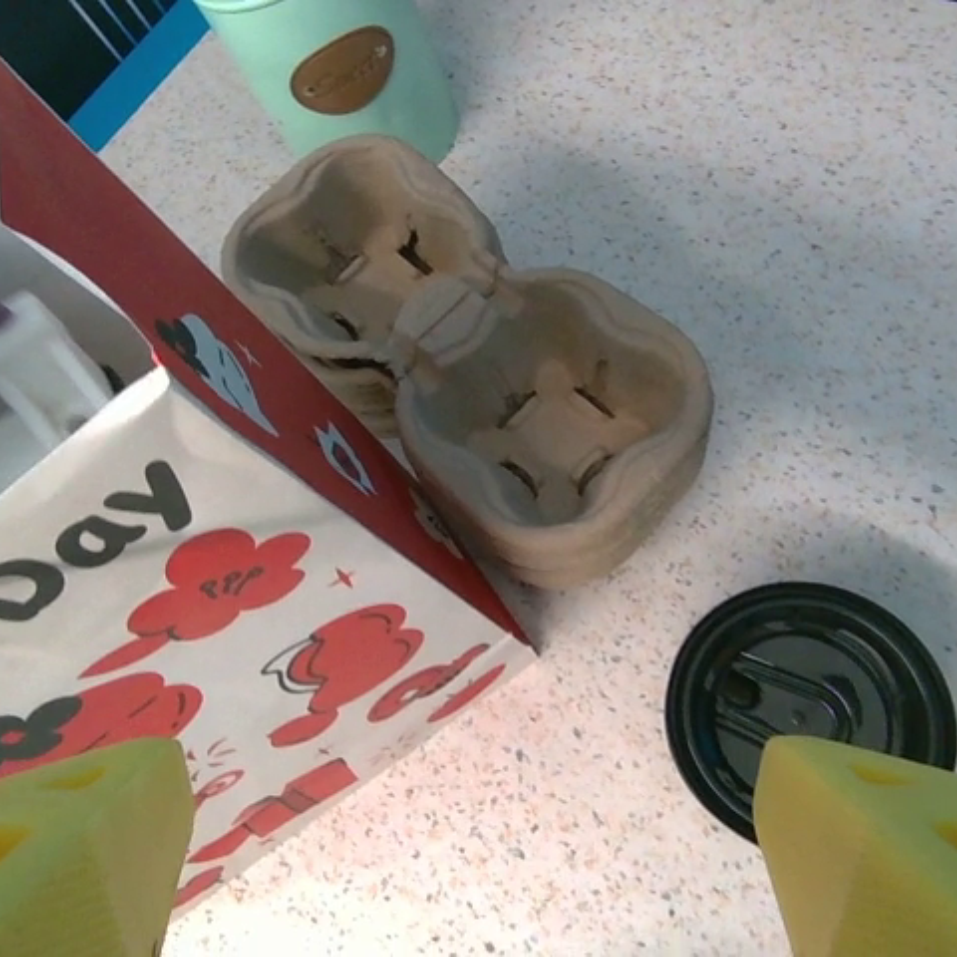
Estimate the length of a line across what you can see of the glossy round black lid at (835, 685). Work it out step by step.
True size ≈ 8.9 cm
Edges: (671, 744), (928, 652)
Apparent size = √((928 - 671)² + (744 - 652)²) = 273 px
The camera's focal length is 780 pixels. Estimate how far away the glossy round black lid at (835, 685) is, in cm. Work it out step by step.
Depth = focal length · true size / apparent size = 780 · 8.9 / 273 = 25.4 cm
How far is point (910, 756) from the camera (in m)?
0.251
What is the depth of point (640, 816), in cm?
31.0
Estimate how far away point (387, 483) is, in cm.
24.5
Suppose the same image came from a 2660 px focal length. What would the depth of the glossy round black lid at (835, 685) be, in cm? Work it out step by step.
Depth = focal length · true size / apparent size = 2660 · 8.9 / 273 = 86.7 cm
